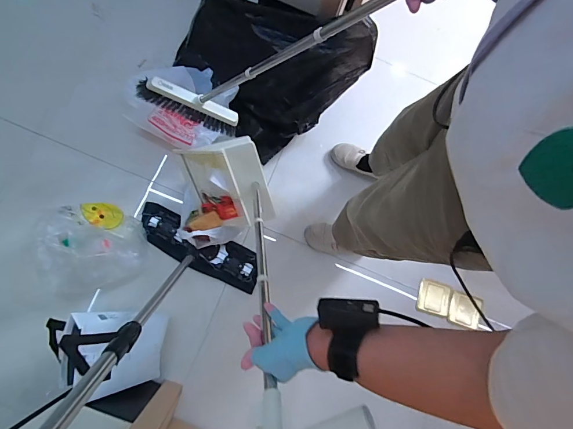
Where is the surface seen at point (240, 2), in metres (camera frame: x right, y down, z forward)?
(-0.134, -0.627, 1.045)

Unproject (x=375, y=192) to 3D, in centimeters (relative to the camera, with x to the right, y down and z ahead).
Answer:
(19.4, -4.9, 77.3)

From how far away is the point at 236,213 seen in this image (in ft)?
3.580

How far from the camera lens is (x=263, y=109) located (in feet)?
4.000

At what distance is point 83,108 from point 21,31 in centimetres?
44.8

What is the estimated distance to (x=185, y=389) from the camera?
3.720 feet

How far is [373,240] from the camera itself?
2.596ft

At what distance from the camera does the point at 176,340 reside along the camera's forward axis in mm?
1173

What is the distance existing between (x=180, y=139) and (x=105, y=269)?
479 mm

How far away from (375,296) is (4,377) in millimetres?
1271

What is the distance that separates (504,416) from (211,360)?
1.046 m

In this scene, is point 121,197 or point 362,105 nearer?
point 121,197

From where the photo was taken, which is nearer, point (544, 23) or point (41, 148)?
point (544, 23)

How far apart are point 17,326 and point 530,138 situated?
148.2 centimetres

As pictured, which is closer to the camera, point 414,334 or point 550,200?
point 550,200

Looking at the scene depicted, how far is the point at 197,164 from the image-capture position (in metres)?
1.016

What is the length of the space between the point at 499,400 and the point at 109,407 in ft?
2.855

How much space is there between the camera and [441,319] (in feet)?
4.112

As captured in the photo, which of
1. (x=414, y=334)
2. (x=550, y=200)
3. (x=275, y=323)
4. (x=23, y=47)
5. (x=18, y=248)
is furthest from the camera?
(x=23, y=47)

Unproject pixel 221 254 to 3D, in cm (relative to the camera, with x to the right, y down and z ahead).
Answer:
(-22.3, 13.8, 121.1)

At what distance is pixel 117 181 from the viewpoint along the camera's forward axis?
133.3cm

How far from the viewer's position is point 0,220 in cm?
116.6

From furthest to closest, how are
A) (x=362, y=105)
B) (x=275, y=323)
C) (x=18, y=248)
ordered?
1. (x=362, y=105)
2. (x=18, y=248)
3. (x=275, y=323)
